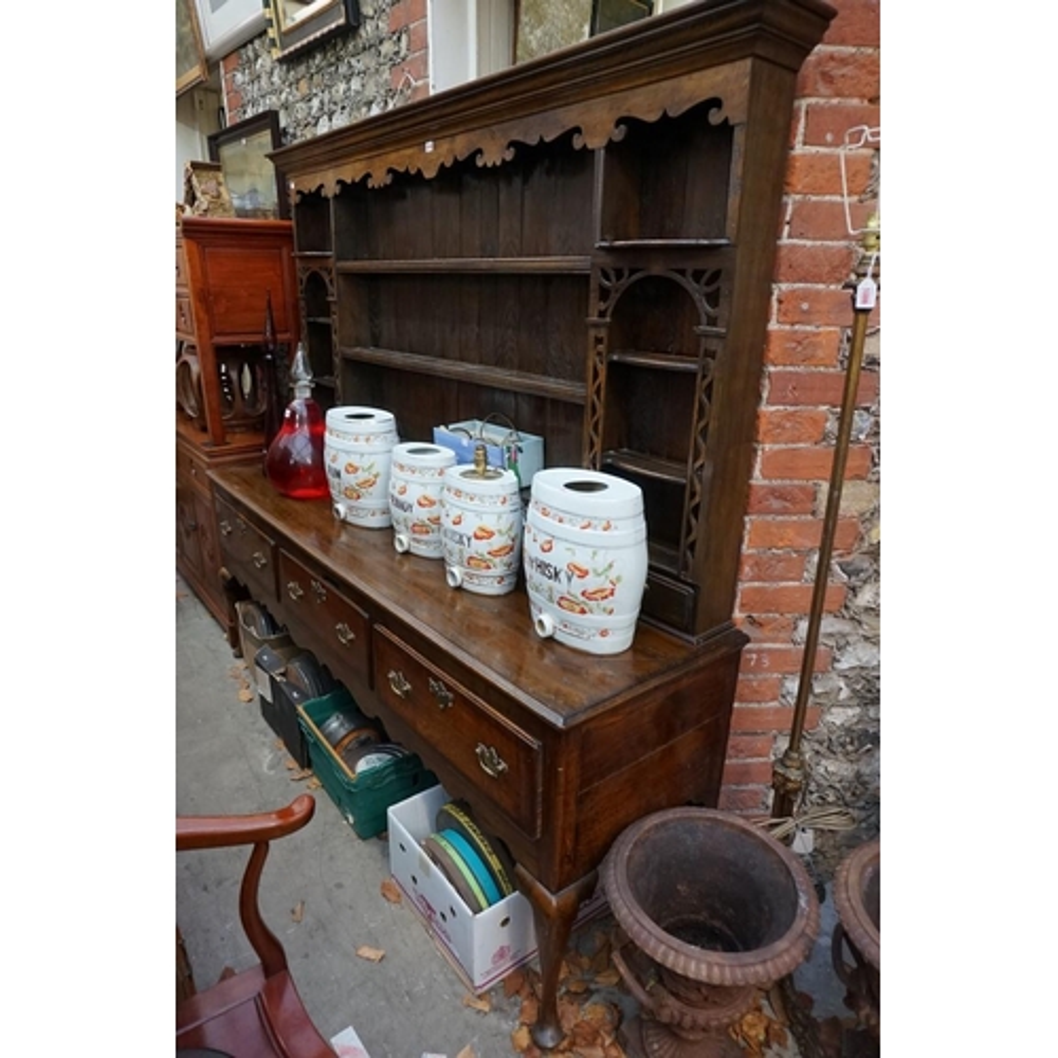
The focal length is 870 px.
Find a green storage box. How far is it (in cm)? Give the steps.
Position in the image: (362, 786)
Edge pixels: (299, 703), (388, 824)
Size in pixels = √((388 - 299)² + (824 - 703)²) = 150 px
Actual size ≈ 33.9 cm
Distance = focal length · actual size / size in pixels = 870 · 33.9 / 150 = 196.6 cm
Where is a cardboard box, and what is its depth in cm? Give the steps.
Position in the image: (449, 910)
Edge pixels: (390, 807), (519, 965)
Size in pixels = √((519 - 390)² + (965 - 807)²) = 204 px
Actual size ≈ 38.7 cm
Distance = focal length · actual size / size in pixels = 870 · 38.7 / 204 = 165.0 cm
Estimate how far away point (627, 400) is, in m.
1.630
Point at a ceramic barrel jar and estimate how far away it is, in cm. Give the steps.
Position in the image: (585, 557)
Edge pixels: (578, 470), (593, 652)
Size in pixels = √((593 - 578)² + (652 - 470)²) = 183 px
Actual size ≈ 30.2 cm
Distance = focal length · actual size / size in pixels = 870 · 30.2 / 183 = 143.6 cm
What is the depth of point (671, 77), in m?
1.347
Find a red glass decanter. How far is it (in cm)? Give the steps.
Position in the image: (299, 441)
Edge pixels: (297, 498), (301, 345)
Size in pixels = √((301 - 297)² + (498 - 345)²) = 153 px
Actual size ≈ 38.6 cm
Distance = focal length · actual size / size in pixels = 870 · 38.6 / 153 = 219.5 cm
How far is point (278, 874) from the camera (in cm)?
188.5
